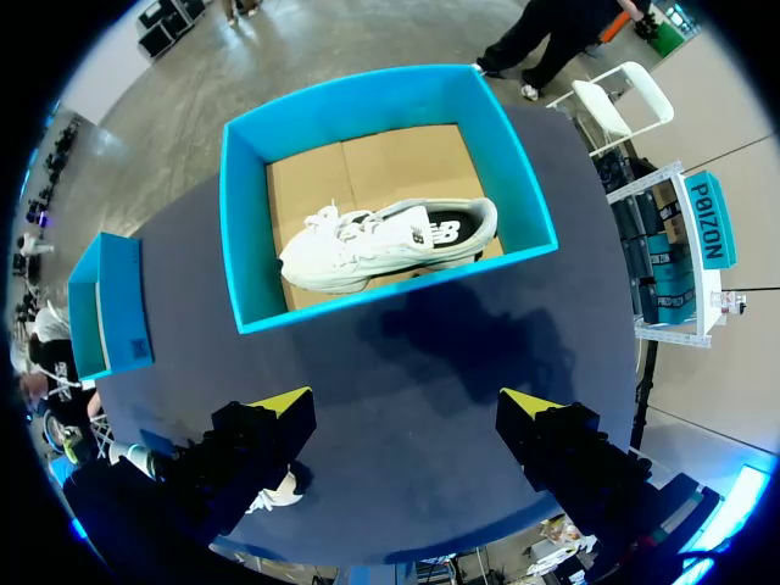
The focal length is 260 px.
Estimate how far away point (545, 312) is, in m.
0.398
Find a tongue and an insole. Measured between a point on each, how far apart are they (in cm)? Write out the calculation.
Tongue: at (407, 228), depth ≈ 28.3 cm
Insole: at (453, 228), depth ≈ 33.8 cm
Offset in the image plane ≈ 6.6 cm
Depth offset = 33.8 − 28.3 = 5.5 cm
Total distance = √(offset in the image plane² + depth offset²) = √(6.6² + 5.5²) = 8.6 cm
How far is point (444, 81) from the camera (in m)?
0.276
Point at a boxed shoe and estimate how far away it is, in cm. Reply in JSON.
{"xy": [363, 143], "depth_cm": 37.7}
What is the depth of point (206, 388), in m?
0.364
